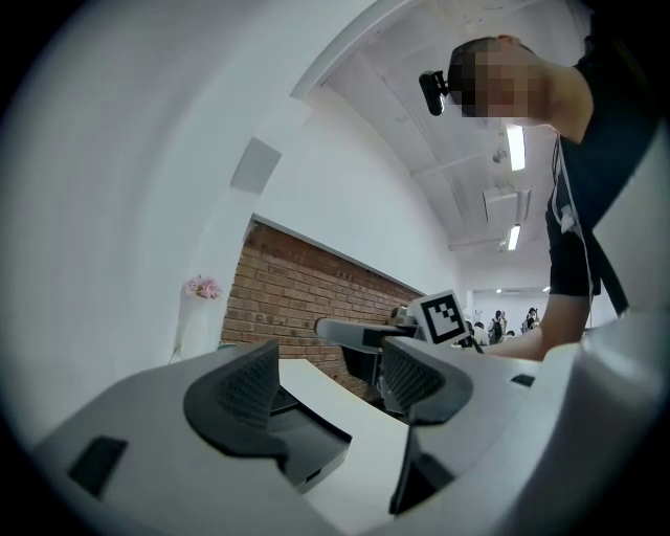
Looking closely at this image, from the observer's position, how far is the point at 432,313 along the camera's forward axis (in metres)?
0.16

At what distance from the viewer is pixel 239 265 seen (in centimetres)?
71.3

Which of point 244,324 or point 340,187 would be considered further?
point 340,187

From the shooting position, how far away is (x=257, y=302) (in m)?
0.76

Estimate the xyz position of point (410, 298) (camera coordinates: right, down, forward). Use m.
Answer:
(0.948, 0.408, 1.842)

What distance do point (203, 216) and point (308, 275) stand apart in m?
0.63

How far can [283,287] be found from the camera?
0.85 meters

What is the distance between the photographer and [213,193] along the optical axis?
0.46m

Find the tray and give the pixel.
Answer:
(305, 430)

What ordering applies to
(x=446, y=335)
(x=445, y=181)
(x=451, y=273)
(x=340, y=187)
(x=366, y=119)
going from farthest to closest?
(x=451, y=273)
(x=445, y=181)
(x=366, y=119)
(x=340, y=187)
(x=446, y=335)

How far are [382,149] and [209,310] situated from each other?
6.500 ft

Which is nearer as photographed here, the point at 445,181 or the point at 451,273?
the point at 445,181

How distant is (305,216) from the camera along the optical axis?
0.83 m

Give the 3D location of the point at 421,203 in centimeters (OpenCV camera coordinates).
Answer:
(124.1, -90.1, 202.2)

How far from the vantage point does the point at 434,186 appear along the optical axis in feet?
6.40

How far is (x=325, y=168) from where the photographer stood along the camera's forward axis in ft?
3.04

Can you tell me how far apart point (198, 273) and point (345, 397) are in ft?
2.16

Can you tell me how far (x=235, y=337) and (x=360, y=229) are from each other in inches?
40.17
